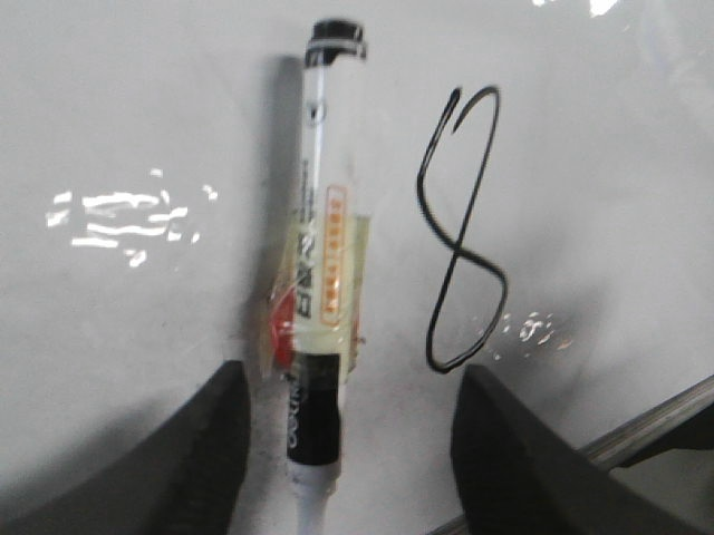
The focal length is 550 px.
Determine the distance from the marker at pixel (318, 280) to point (42, 26). (Unit: cm) Tell me briefly.
roughly 7.9 cm
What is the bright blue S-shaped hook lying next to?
The hook is black, not blue; it's beside a white marker-like tube.
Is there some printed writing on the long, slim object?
Yes, there is printed writing along its side.
Pick the nearer of point (123, 418) and point (512, 501). Tell me briefly.
Should be point (512, 501).
Which is further into the scene, point (412, 125) or the marker at pixel (318, 280)? Tell me briefly.
The farther one is point (412, 125).
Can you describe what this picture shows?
A white and black marker-like tube lies over a small red and yellowish item on a shiny grey surface, with a black S-shaped hook to its right and two dark gripper fingers at the bottom.
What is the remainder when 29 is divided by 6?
The remainder is 5, because 6 times 4 is 24 and 29 minus 24 is 5.
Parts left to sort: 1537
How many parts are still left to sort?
1537 parts
